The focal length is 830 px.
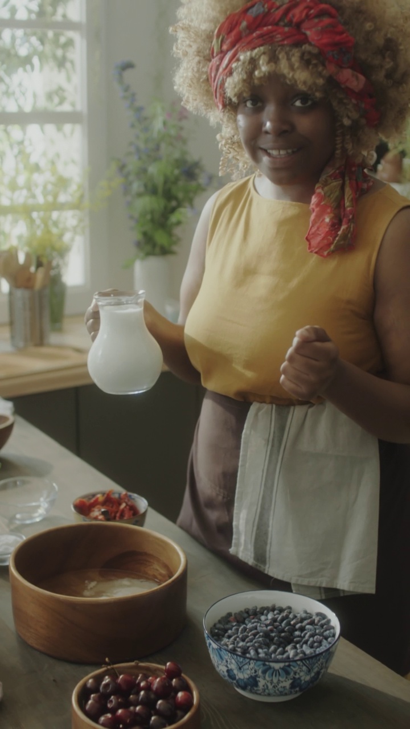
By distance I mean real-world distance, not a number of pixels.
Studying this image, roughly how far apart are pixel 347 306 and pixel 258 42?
44 cm

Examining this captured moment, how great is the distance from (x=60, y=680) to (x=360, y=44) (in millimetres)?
1043

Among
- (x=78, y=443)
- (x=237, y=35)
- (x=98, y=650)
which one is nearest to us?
(x=98, y=650)

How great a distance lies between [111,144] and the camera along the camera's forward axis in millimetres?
2945

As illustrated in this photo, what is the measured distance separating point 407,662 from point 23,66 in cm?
213

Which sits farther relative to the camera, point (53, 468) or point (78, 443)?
point (78, 443)

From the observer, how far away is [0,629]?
1169 mm

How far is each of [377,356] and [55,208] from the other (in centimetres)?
161

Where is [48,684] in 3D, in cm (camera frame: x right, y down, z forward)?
(-20, 40, 105)

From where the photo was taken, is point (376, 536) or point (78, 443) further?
point (78, 443)

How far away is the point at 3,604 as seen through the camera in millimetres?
1234

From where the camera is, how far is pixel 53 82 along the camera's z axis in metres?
2.80

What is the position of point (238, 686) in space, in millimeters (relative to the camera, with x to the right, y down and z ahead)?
(41, 385, 1000)

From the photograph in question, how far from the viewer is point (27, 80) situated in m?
2.73

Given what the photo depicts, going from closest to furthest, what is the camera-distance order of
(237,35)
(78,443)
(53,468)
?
(237,35) < (53,468) < (78,443)

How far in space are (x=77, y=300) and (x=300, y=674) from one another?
2.23 metres

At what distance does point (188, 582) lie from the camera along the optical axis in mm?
1307

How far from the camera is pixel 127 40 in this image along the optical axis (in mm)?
2863

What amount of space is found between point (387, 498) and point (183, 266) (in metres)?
1.85

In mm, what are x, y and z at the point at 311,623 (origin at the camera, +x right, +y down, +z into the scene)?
(135, 330, 1063)

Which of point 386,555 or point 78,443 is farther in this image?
point 78,443

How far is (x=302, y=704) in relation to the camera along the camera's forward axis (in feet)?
3.35

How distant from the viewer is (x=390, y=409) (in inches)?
52.6
